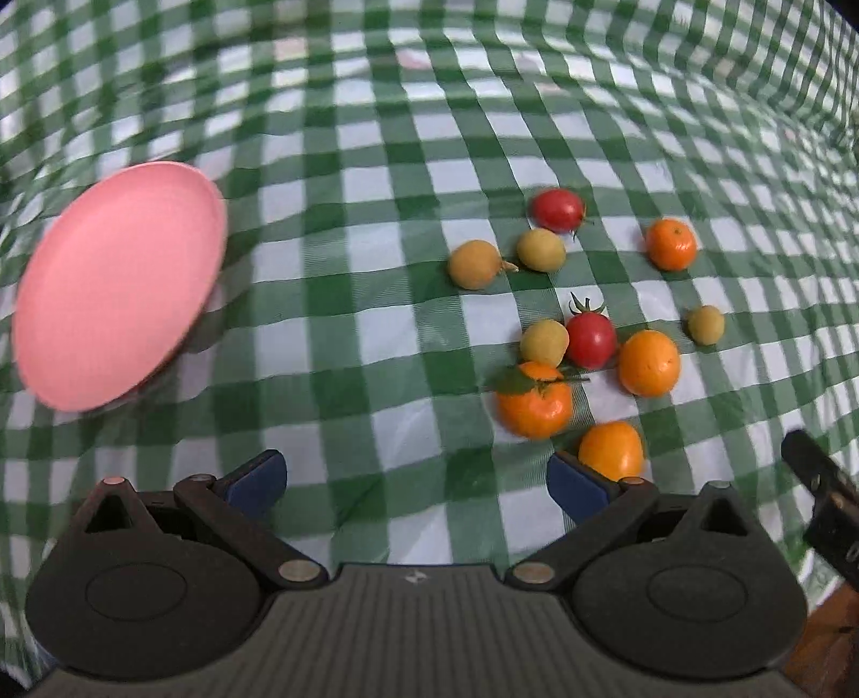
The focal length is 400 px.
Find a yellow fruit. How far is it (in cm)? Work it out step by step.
Position in the image: (544, 342)
Edges: (522, 336), (567, 346)
Size in the image = √((567 − 522)² + (346 − 336)²) = 46 px
Physical size ≈ 2.5 cm
Depth = focal length × physical size / size in the image = 400 × 2.5 / 46 = 21.7 cm
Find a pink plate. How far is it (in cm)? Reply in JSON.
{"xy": [117, 282], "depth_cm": 22.5}
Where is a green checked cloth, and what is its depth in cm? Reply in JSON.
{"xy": [365, 139], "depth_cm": 27.1}
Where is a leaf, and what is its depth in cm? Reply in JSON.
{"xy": [508, 381], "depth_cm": 19.7}
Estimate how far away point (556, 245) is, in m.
0.225
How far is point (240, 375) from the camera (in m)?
0.205
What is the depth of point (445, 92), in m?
0.295
